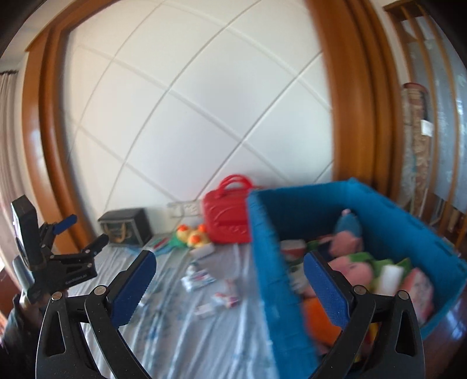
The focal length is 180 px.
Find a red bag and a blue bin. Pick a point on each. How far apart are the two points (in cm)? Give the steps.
Red bag: at (224, 205), depth ≈ 72.1 cm
Blue bin: at (307, 212), depth ≈ 60.2 cm
Gap across the image ≈ 29.8 cm
Depth gap = 72.1 - 60.2 = 11.9 cm
Straight-line distance = √(gap across the image² + depth gap²) = √(29.8² + 11.9²) = 32.1 cm
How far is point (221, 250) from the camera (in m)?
0.777
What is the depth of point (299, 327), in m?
0.153
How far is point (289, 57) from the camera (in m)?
0.614
